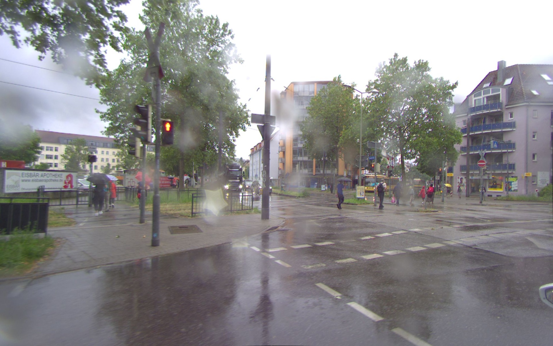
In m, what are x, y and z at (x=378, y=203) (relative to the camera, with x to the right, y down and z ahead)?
(6.05, 1.63, 17.17)

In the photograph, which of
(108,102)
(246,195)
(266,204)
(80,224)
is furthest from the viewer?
(108,102)

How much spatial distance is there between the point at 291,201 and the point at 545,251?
3514cm

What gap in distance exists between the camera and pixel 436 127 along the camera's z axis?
31551 mm

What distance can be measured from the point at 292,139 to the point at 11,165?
165 ft

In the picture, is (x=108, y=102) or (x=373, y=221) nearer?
(x=373, y=221)

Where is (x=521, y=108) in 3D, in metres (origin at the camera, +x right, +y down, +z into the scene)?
(32.09, -8.47, 37.42)

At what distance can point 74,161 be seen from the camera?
2107 inches

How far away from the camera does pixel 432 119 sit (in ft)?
104

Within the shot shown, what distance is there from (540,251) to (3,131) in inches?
2225

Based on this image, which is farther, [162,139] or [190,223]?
[190,223]

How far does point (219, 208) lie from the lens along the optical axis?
557 inches

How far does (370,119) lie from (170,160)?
118ft

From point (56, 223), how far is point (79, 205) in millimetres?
6661

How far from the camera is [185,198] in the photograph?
19.4 metres

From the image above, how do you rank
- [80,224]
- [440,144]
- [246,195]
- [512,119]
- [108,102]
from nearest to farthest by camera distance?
1. [80,224]
2. [246,195]
3. [108,102]
4. [440,144]
5. [512,119]

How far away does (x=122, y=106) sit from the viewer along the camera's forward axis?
21.3 meters

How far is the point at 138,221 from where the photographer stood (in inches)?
394

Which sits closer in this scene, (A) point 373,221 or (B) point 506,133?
(A) point 373,221

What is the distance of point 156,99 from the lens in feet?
21.7

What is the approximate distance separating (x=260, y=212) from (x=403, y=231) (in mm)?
5747

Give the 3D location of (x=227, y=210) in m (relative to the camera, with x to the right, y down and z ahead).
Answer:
(-2.43, 1.61, 13.62)

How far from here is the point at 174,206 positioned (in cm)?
1483
